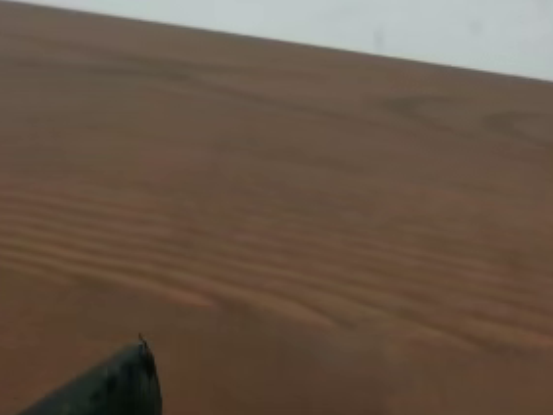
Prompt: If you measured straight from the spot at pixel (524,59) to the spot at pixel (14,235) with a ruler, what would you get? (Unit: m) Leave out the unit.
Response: 0.44

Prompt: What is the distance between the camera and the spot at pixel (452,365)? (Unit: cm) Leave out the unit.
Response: 31

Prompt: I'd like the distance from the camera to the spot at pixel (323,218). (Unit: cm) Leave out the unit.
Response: 40

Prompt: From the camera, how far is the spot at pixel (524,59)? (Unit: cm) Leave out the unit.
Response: 56

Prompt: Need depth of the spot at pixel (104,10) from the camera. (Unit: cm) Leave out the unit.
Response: 66

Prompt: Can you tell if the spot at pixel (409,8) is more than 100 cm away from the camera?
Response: no

